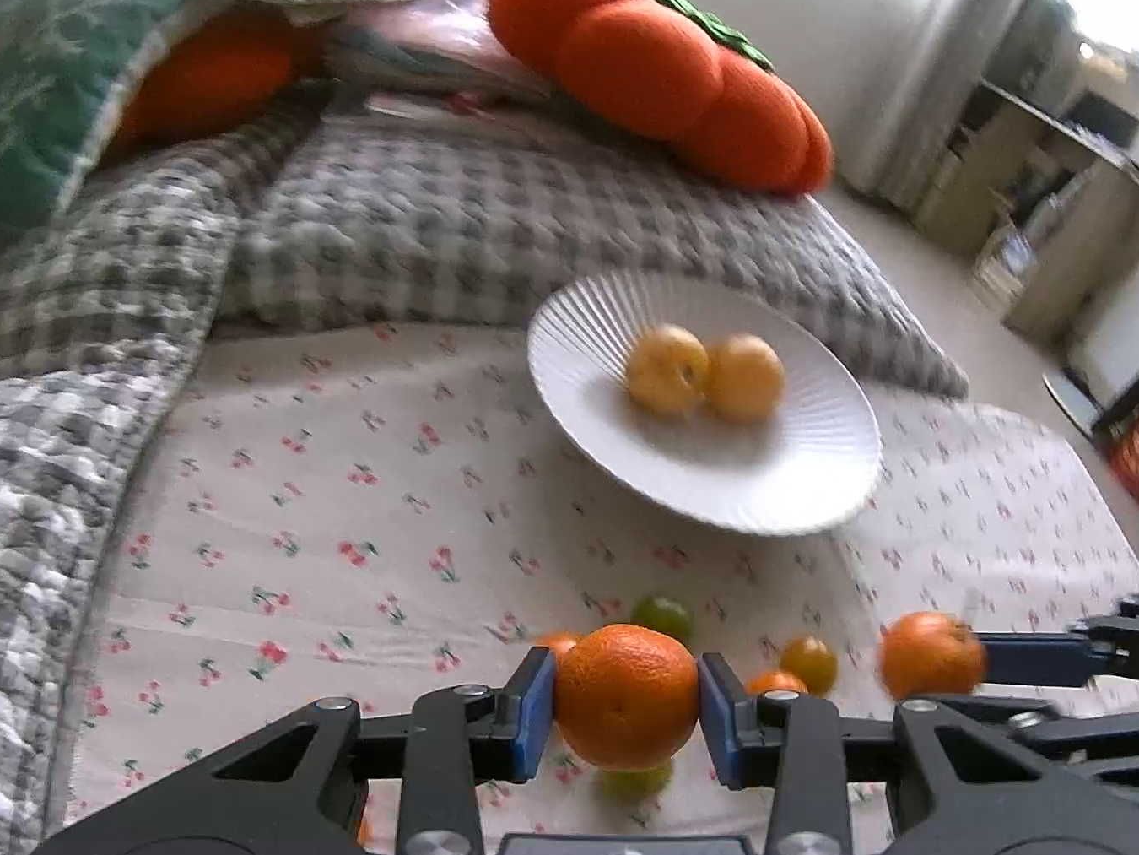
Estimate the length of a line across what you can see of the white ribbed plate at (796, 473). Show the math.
Actual size ≈ 21.1 cm
Opposite edges: (535, 315), (873, 485)
Size in pixels = √((873 − 535)² + (485 − 315)²) = 378 px
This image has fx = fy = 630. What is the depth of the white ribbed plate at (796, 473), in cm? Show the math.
Depth = focal length × actual size / size in pixels = 630 × 21.1 / 378 = 35.2 cm
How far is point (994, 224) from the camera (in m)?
1.97
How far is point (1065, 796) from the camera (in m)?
0.06
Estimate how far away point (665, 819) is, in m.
0.23
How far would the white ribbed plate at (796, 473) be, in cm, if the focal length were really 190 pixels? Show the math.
Depth = focal length × actual size / size in pixels = 190 × 21.1 / 378 = 10.6 cm
